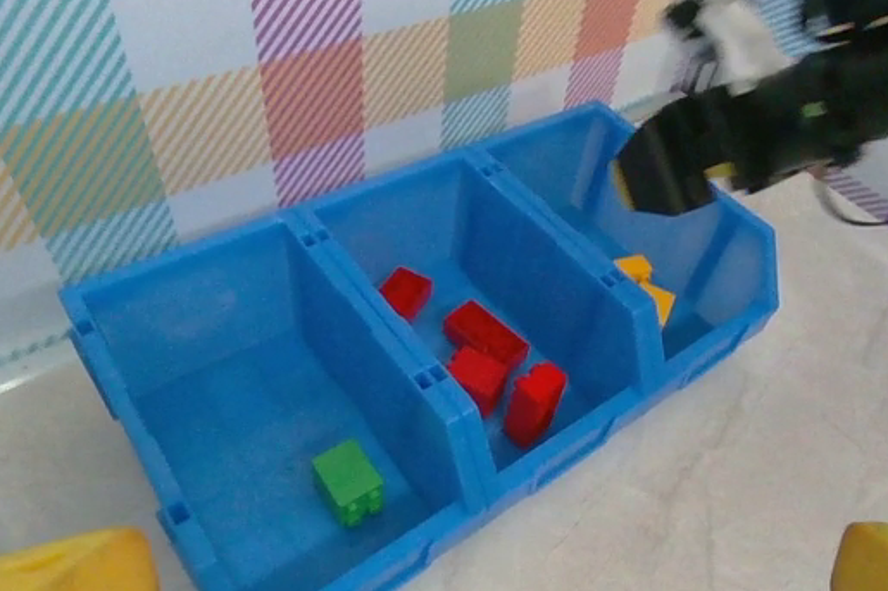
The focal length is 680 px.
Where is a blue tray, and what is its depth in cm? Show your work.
Pixel: (245, 348)
Edges: (347, 188), (534, 490)
Span in pixels = √((534 − 347)² + (490 − 188)²) = 355 px
True span ≈ 24.8 cm
Distance = focal length × true span ÷ span in pixels = 680 × 24.8 ÷ 355 = 47.5 cm
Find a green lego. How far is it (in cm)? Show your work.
Pixel: (349, 481)
Edges: (330, 449), (369, 514)
Span in pixels = √((369 − 330)² + (514 − 449)²) = 76 px
True span ≈ 4.9 cm
Distance = focal length × true span ÷ span in pixels = 680 × 4.9 ÷ 76 = 43.8 cm
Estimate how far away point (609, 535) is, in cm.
46.2
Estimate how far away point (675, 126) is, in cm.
39.1
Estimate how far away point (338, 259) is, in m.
0.44
